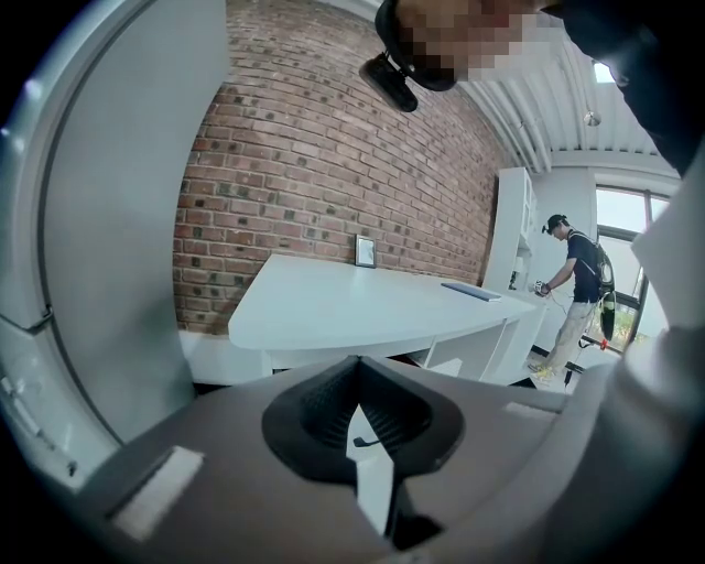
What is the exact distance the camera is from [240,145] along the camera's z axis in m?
0.45

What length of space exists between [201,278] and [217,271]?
7.6cm

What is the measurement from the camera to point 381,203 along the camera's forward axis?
0.76 metres

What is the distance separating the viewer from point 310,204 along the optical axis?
62.3 centimetres

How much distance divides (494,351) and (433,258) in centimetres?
64.4

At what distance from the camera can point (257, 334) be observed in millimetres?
116

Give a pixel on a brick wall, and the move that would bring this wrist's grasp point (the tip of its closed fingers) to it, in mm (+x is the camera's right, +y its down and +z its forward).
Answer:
(332, 144), offset (-105, -614, 479)

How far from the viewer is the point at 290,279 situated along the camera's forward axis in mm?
306

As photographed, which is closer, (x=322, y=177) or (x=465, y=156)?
(x=322, y=177)

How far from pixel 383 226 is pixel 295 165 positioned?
0.48 metres

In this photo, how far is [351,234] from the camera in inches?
28.84

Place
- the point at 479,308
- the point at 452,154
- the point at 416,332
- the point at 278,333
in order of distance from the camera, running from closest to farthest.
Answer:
the point at 278,333 < the point at 416,332 < the point at 479,308 < the point at 452,154

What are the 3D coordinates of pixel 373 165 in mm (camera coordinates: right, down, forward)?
(89, -523, 689)

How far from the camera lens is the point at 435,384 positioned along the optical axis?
0.205ft

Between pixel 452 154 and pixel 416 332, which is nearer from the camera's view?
pixel 416 332

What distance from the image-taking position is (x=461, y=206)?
39.96 inches

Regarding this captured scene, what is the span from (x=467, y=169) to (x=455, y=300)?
1.18 meters

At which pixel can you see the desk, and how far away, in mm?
(364,303), 253 mm

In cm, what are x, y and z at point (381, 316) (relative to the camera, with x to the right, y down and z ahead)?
(3.5, 5.3, 21.4)

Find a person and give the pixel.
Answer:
[578,288]
